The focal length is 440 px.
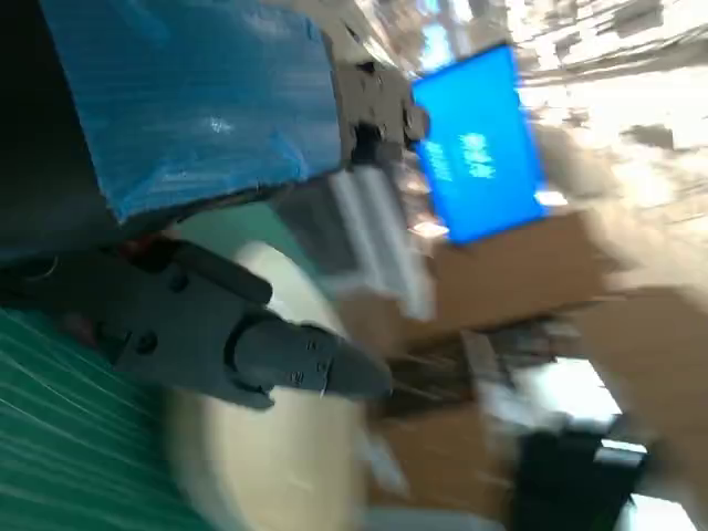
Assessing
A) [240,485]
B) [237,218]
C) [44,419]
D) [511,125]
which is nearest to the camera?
[44,419]

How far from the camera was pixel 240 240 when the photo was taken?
0.458m

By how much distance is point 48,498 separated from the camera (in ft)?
0.643

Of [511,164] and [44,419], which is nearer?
[44,419]

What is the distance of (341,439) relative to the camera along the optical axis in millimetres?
440

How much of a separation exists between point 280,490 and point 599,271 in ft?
11.510

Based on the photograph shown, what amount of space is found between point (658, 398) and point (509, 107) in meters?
1.893

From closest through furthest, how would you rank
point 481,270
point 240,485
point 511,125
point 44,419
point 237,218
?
point 44,419
point 240,485
point 237,218
point 511,125
point 481,270

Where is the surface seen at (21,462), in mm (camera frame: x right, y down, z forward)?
(-146, 86, 189)

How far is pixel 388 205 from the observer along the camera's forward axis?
1.399m

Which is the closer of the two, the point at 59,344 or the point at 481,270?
the point at 59,344

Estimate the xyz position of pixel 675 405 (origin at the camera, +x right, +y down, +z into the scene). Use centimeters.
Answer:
(163.3, 69.4, 217.2)

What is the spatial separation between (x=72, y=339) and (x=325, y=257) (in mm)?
1329

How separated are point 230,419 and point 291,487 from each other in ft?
0.323

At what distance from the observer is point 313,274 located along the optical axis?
65.2 cm

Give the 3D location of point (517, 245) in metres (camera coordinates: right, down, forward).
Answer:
(1.305, -0.185, 3.434)

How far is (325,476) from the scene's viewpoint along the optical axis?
40.9 cm

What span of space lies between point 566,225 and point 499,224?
7.638ft

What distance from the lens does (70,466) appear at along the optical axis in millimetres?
211

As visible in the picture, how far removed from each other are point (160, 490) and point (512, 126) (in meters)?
1.329

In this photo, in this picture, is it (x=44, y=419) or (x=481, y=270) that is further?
(x=481, y=270)

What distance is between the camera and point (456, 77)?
125.4 centimetres

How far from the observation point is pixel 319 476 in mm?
407
